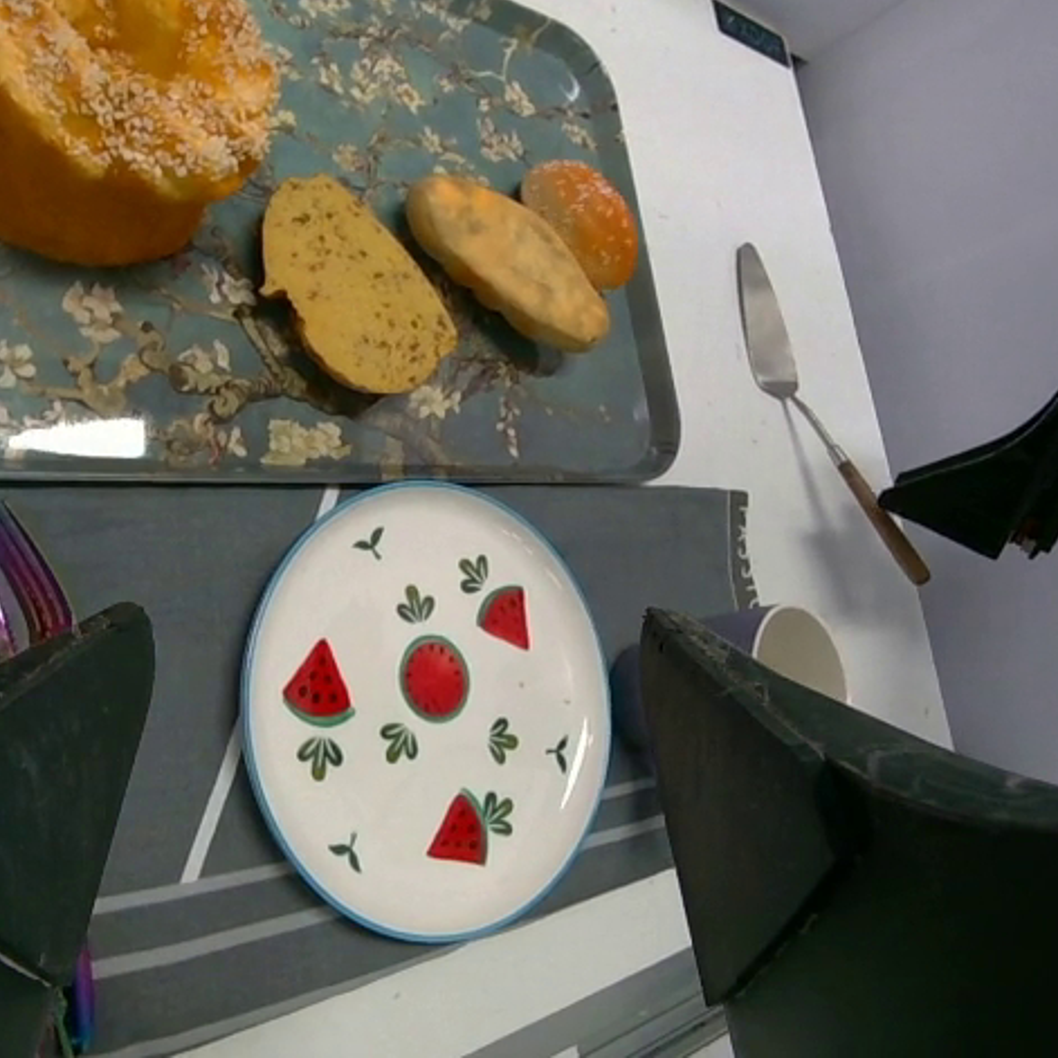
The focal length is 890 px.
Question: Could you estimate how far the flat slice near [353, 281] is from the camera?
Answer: 409 mm

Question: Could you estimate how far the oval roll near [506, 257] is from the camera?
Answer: 456 mm

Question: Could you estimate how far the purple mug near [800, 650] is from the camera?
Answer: 451 mm

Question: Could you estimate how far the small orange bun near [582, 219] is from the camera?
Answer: 494 mm

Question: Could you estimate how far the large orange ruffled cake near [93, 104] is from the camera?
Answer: 289 mm

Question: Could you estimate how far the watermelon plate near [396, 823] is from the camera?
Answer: 387 mm

